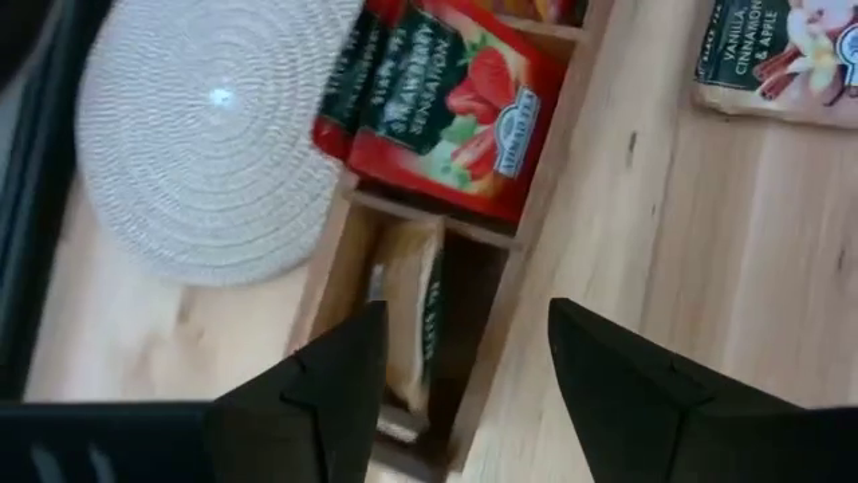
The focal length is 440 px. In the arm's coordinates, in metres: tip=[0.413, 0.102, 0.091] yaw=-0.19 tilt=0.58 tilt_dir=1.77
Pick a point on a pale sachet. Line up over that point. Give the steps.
Pale sachet: pixel (412, 315)
Going straight down, the gripper lands at: (491, 322)
Error right in the image ≈ -0.025 m
Error up in the image ≈ 0.002 m
Image right, in the arm's axes = (cos(yaw), sin(yaw)) = (cos(-0.19), sin(-0.19)) = (0.982, -0.189)
Image up, in the arm's axes = (-sin(yaw), cos(yaw)) = (0.189, 0.982)
Move = error right × image right + error up × image up = -0.025 × (0.982, -0.189) + 0.002 × (0.189, 0.982) = (-0.024, 0.007) m
Goal = tip + move = (0.413, 0.102) + (-0.024, 0.007) = (0.389, 0.109) m
Length of the move = √((-0.024)² + 0.007²) = 0.025 m
Already lined up (within 0.02 m)? 0.025 ≥ 0.02, so no
